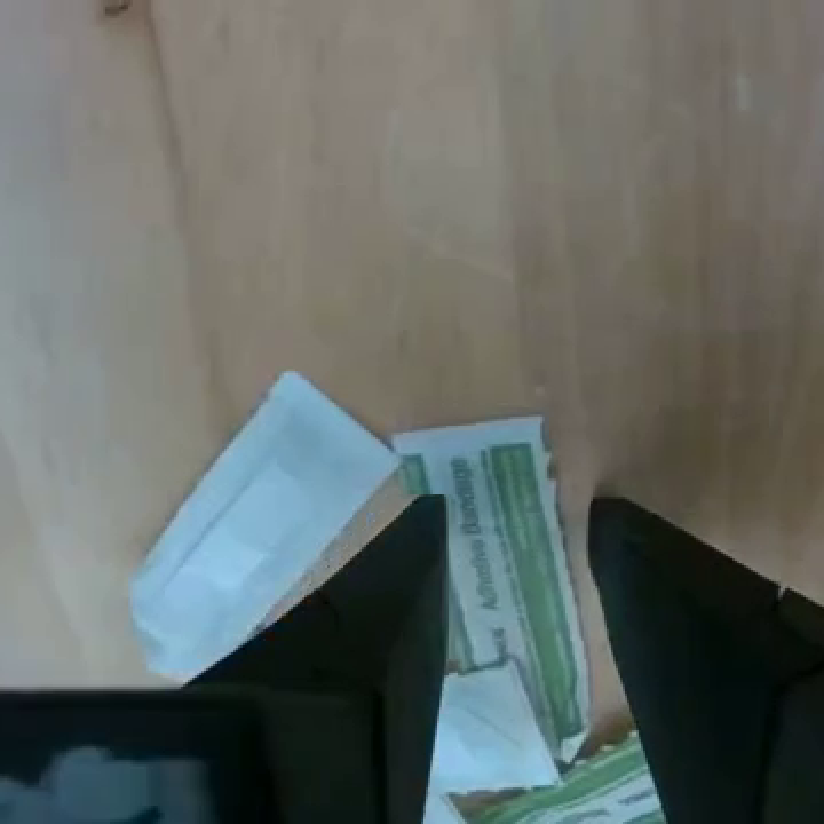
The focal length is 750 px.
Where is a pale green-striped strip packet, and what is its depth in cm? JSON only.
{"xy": [479, 465], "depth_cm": 8.9}
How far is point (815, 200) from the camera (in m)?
0.07
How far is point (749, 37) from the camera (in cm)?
6.9
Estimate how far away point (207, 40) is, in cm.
7.6
